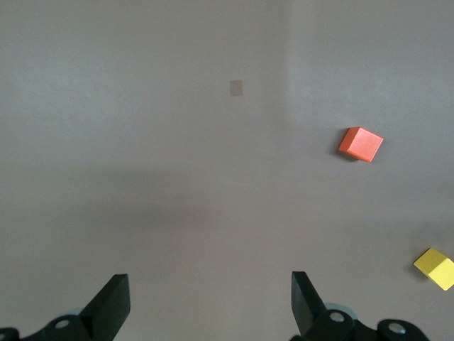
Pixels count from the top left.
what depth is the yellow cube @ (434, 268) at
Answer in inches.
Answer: 20.6 in
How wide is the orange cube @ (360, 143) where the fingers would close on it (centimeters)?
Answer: 6.5 cm
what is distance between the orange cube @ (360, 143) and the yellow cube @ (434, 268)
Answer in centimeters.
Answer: 28.6 cm
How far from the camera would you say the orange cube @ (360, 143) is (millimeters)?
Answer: 491 mm
